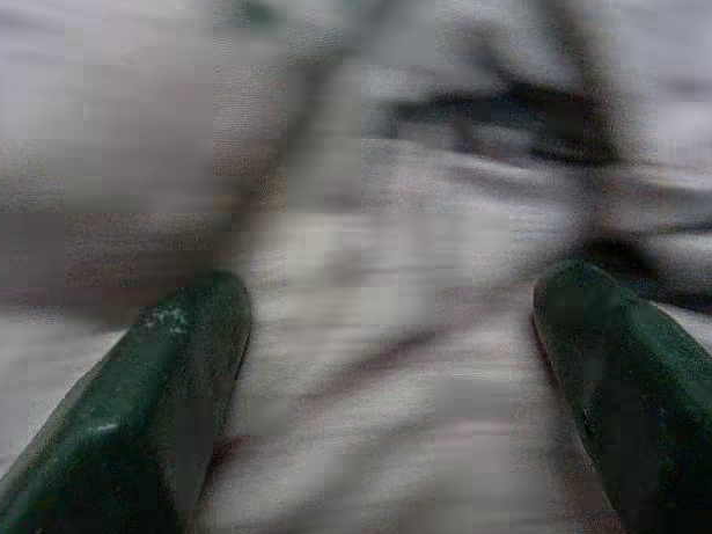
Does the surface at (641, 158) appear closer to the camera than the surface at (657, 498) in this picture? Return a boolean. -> false
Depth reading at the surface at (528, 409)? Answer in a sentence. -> Judging by eye, the surface at (528, 409) is 9.2 centimetres from the camera.
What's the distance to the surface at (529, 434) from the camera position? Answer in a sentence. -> The distance from the camera to the surface at (529, 434) is 9.0 centimetres.
